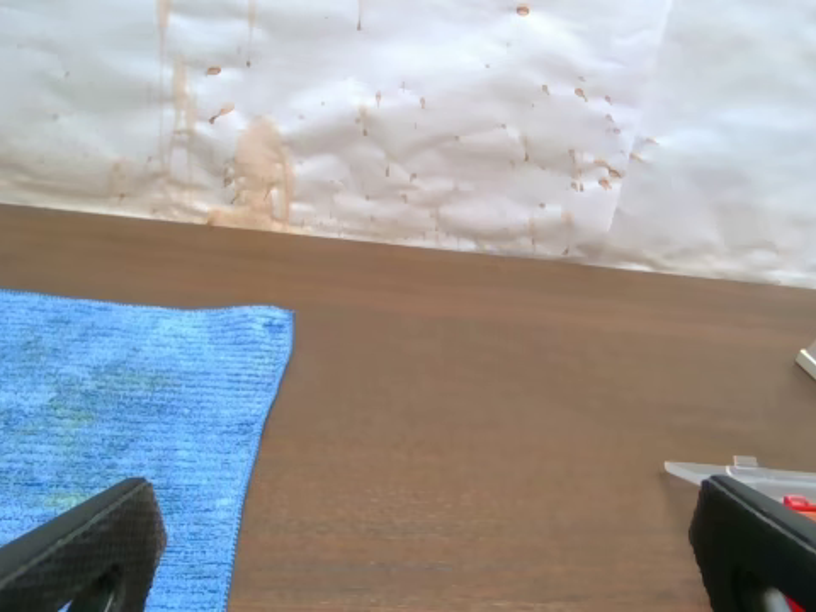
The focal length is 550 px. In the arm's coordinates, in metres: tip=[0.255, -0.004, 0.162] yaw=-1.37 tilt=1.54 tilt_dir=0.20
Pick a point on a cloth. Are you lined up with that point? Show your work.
Cloth: pixel (56, 396)
Going straight down, the gripper lands: below the picture
Gap right in the picture ≈ -0.214 m
Gap up in the picture ≈ 0.190 m
Picture right, in the arm's axes = (cos(yaw), sin(yaw)) = (cos(-1.37), sin(-1.37)) = (0.199, -0.980)
Picture up, in the arm's axes = (-sin(yaw), cos(yaw)) = (0.980, 0.199)
Move = gap right × picture right + gap up × picture up = -0.214 × (0.199, -0.980) + 0.190 × (0.980, 0.199) = (0.144, 0.248) m
New position = tip + move = (0.255, -0.004) + (0.144, 0.248) = (0.399, 0.244) m
Distance to move = √(0.144² + 0.248²) = 0.287 m
Lined up (within 0.02 m)? 0.287 ≥ 0.02, so no
